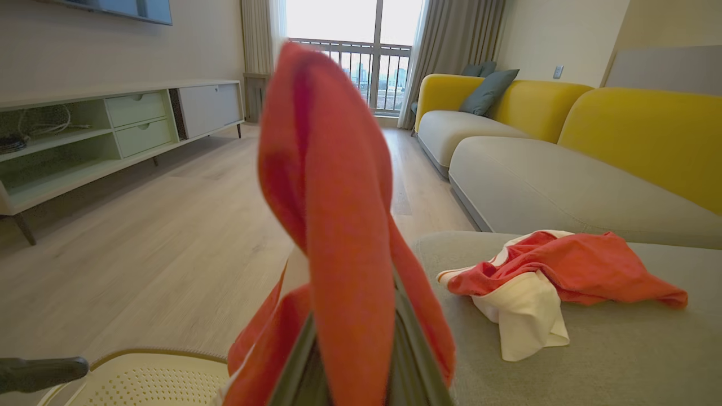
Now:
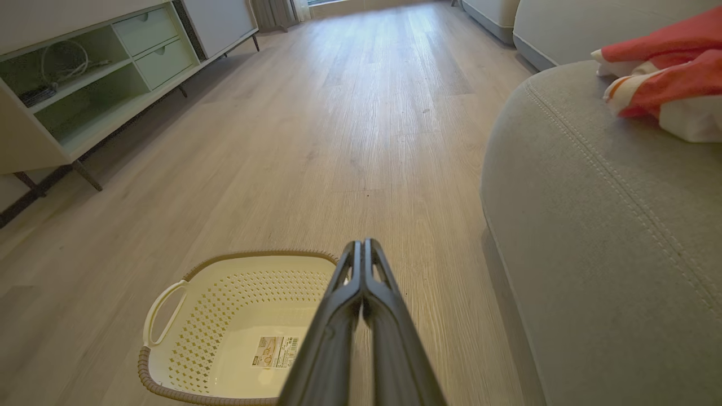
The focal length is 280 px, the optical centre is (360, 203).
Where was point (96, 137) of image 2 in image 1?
[51, 193]
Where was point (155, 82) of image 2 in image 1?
[128, 152]
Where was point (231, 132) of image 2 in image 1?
[188, 211]
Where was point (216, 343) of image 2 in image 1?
out of view
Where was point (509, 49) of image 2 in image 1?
[446, 182]
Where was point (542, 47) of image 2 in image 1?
[466, 189]
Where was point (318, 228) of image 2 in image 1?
[242, 325]
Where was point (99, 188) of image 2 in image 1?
[32, 242]
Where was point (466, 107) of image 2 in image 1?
[403, 227]
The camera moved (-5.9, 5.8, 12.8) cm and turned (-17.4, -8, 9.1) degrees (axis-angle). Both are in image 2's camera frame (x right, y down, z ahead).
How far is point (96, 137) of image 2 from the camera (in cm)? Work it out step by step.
In image 1: (51, 193)
Lens distortion: too large to triangulate
Estimated depth ≈ 105.1 cm
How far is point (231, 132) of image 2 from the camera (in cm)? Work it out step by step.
In image 1: (188, 211)
Lens distortion: small
With the camera's turn undone = (188, 211) rotated by (17.4, 8, -9.1) degrees = (231, 150)
Parallax in y = 150 − 132 = 18 px
Pixels from centre = 150 − 203 = -53 px
Depth = (focal length × move down − pixels from centre × move ahead) ÷ parallax = (280 × 5.8 − (-53) × 12.8) ÷ 18 = (1624 − (-678.4)) ÷ 18 = 2302.4 ÷ 18 = 127.9 cm
